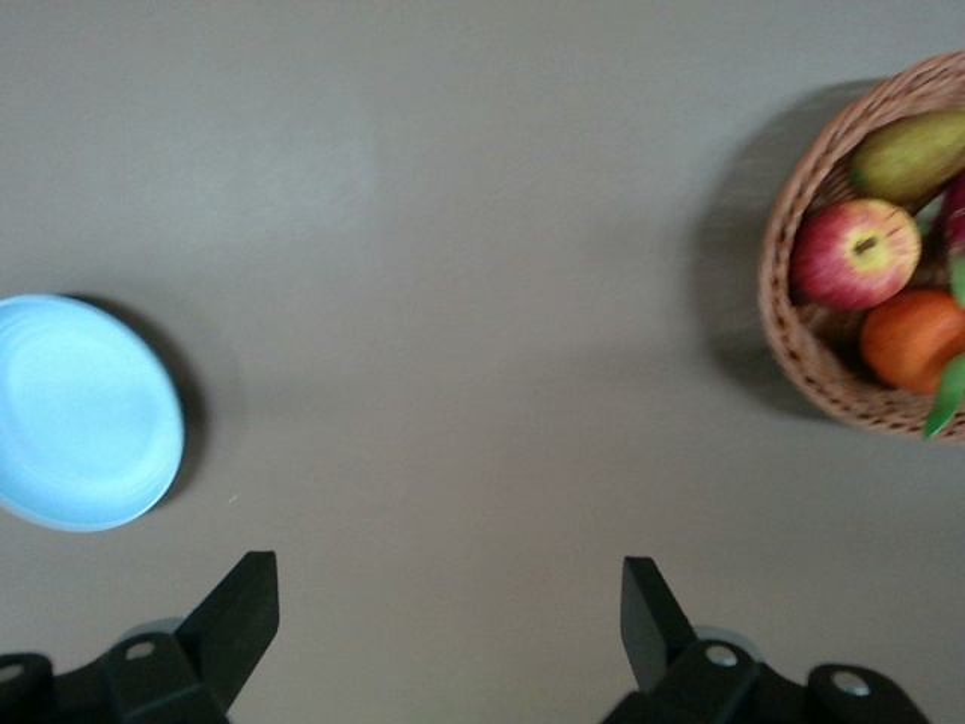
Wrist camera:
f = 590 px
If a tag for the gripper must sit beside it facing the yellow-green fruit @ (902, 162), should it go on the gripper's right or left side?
right
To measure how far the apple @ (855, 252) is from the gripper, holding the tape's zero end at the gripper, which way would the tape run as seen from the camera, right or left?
right
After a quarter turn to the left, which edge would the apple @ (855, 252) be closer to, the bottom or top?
top
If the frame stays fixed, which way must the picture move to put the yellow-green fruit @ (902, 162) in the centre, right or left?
left
